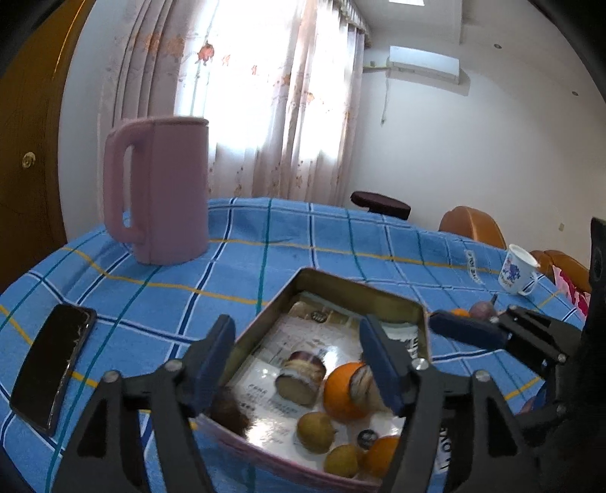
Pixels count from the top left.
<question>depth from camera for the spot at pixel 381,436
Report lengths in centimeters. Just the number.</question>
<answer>13.1</answer>
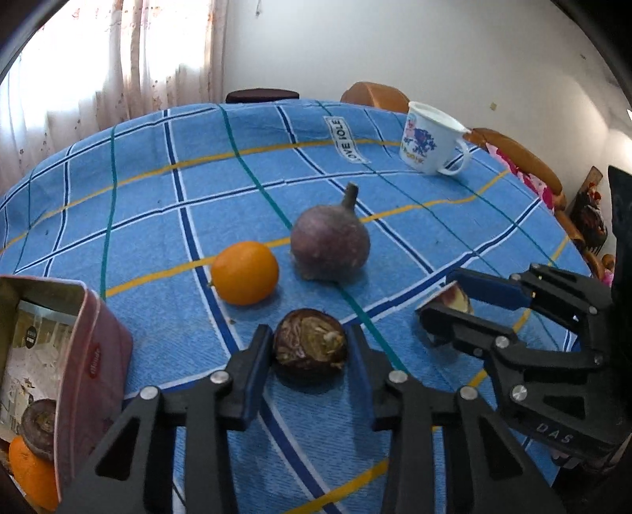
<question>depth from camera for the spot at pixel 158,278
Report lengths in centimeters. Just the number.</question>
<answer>14.0</answer>
